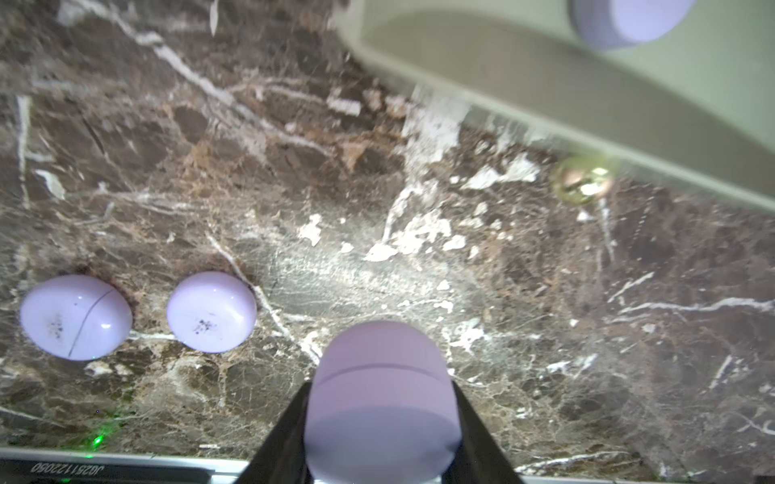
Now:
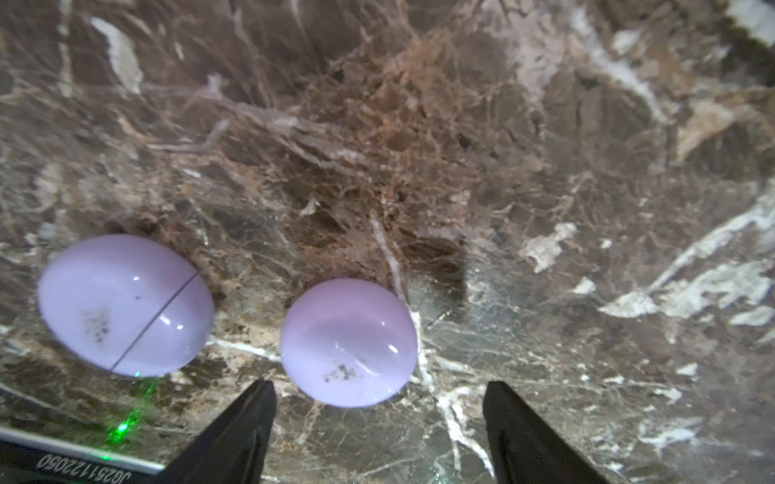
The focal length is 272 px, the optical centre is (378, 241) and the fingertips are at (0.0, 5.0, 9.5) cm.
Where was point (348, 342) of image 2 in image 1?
[202, 305]
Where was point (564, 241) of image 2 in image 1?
[319, 224]
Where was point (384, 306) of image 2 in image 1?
[225, 282]
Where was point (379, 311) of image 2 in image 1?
[221, 285]
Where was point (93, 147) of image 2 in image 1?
[44, 230]
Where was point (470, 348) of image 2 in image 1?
[302, 303]
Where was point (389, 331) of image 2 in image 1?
[227, 294]
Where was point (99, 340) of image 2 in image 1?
[58, 336]
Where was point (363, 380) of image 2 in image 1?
[217, 327]
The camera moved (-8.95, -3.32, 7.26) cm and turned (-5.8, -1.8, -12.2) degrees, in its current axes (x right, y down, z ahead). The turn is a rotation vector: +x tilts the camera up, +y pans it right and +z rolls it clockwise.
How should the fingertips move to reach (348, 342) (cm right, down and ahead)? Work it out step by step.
Match in image 1: (202, 305)
Lens distortion: small
Corrected for the turn = (202, 305) rotated by (5.8, 1.8, 12.2) degrees = (209, 240)
Parallax in x = 209 - 348 = -139 px
Pixels from centre = 209 - 378 = -169 px
Depth = (focal length · move right - pixels from centre · move ahead) / parallax = (272 · (-8.95) - (-169) · 7.26) / (-139) = (-2434.4 - (-1226.94)) / (-139) = -1207.46 / (-139) = 8.7 cm
Right of the camera ≈ -0.9 cm
Down from the camera ≈ 3.0 cm
Offset = (right, down, depth) - fingertips = (-0.9, 3.0, 8.7) - (0.0, 5.0, 9.5) = (-0.9, -2.0, -0.8) cm
Between the fingers? no
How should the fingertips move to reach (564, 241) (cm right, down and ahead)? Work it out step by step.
Match in image 1: (319, 224)
Lens distortion: small
Corrected for the turn = (319, 224) rotated by (5.8, 1.8, 12.2) degrees = (335, 185)
Parallax in x = 335 - 564 = -229 px
Pixels from centre = 335 - 378 = -43 px
Depth = (focal length · move right - pixels from centre · move ahead) / parallax = (272 · (-8.95) - (-43) · 7.26) / (-229) = (-2434.4 - (-312.18)) / (-229) = -2122.22 / (-229) = 9.3 cm
Right of the camera = (x - centre x) · depth / focal length = (564 - 378) · 9.3 / 272 = 6.4 cm
Down from the camera = (y - centre y) · depth / focal length = (241 - 241) · 9.3 / 272 = 0.0 cm
Offset = (right, down, depth) - fingertips = (6.4, 0.0, 9.3) - (0.0, 5.0, 9.5) = (6.4, -5.0, -0.2) cm
Between the fingers? no
